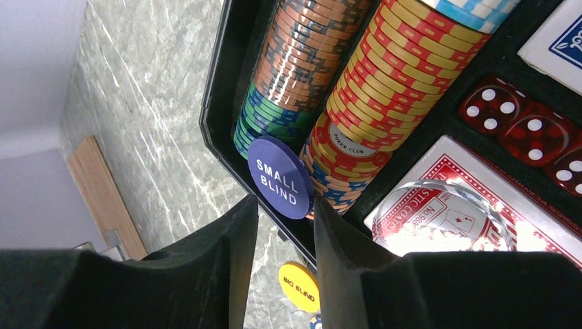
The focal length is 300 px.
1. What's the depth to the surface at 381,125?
About 11.8 cm.
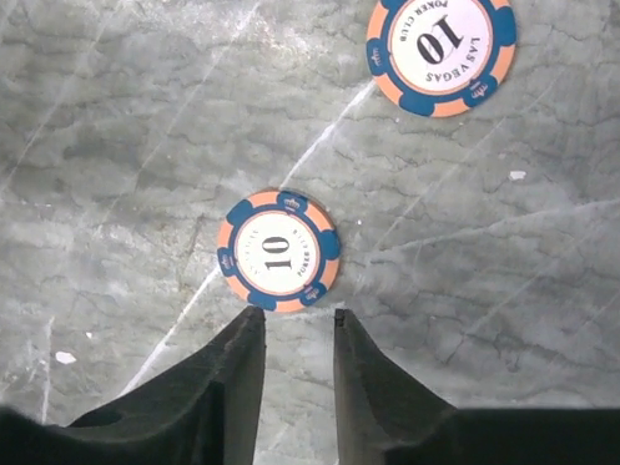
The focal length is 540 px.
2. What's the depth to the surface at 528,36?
About 14.7 cm.
